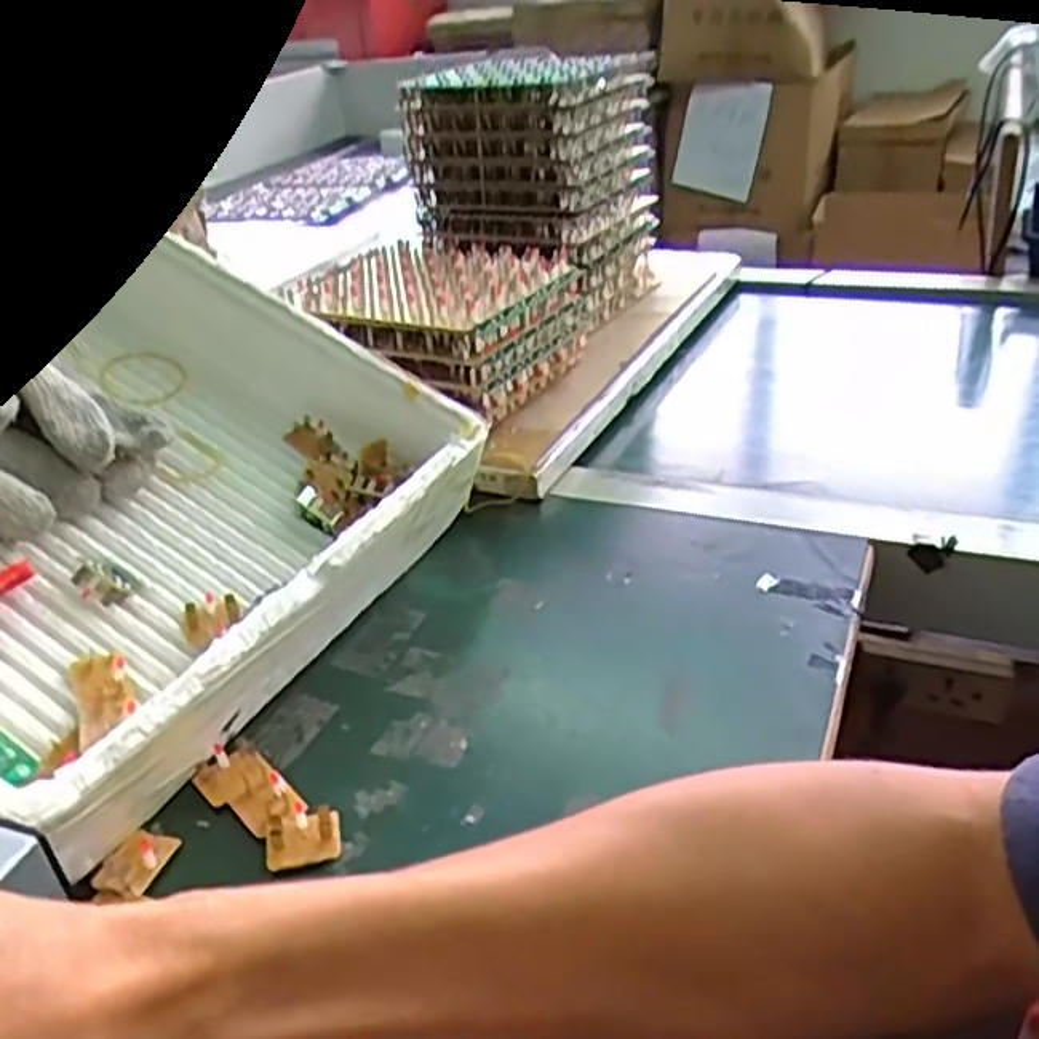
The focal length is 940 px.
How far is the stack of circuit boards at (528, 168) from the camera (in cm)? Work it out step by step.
Edge pixels: (600, 54), (600, 321)
Physical size ≈ 23.3 cm
Apparent size = 321 - 54 = 267 px
Distance from the camera = focal length · physical size / apparent size = 940 · 23.3 / 267 = 82.0 cm
